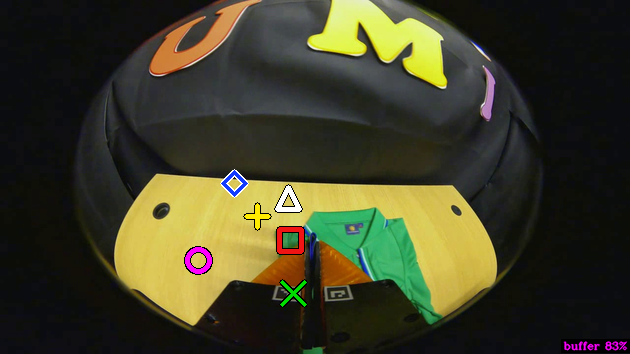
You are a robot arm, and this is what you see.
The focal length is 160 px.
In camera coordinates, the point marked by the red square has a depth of 24.3 centimeters.
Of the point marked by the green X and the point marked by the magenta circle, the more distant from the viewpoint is the point marked by the magenta circle.
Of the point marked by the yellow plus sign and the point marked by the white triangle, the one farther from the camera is the point marked by the white triangle.
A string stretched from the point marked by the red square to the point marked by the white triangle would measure 10.8 centimeters.
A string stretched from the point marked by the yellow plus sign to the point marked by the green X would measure 23.8 centimeters.
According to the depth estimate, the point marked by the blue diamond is 33.7 centimeters from the camera.
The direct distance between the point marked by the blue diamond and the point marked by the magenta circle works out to 21.8 centimeters.
